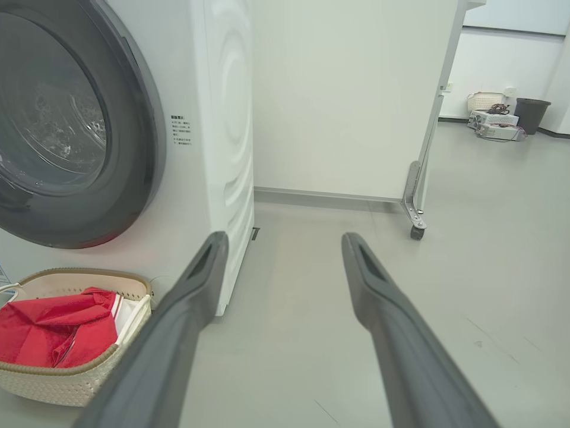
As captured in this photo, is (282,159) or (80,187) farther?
(282,159)

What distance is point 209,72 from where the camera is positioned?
1.540 feet

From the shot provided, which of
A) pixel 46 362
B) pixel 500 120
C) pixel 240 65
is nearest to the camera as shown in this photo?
pixel 46 362

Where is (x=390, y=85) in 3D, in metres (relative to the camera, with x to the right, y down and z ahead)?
(0.332, -0.403, 0.966)

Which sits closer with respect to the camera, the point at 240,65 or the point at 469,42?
the point at 240,65

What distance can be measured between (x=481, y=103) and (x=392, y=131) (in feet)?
8.69

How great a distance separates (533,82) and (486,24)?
0.71 m

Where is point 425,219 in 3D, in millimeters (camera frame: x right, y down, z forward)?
(554, 22, 1178)

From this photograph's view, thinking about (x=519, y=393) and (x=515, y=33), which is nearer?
(x=519, y=393)

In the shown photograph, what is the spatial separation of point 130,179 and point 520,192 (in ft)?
5.69

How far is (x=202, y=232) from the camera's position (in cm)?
54.2

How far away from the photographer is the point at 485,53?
285.9cm

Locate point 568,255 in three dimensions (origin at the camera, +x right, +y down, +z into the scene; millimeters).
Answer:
(932, 134, 952)

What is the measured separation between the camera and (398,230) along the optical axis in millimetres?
1087

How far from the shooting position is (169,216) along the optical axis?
53.3cm

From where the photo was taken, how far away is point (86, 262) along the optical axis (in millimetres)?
592

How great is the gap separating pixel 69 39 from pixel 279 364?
0.64 meters

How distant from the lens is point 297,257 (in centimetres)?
92.1

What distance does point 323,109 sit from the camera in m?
1.02

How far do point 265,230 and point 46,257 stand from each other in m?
0.65

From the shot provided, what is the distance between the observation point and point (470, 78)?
117.21 inches

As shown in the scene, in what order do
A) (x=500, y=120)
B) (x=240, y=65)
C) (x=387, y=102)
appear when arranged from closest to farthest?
(x=240, y=65)
(x=387, y=102)
(x=500, y=120)

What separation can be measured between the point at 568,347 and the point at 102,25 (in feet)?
3.43
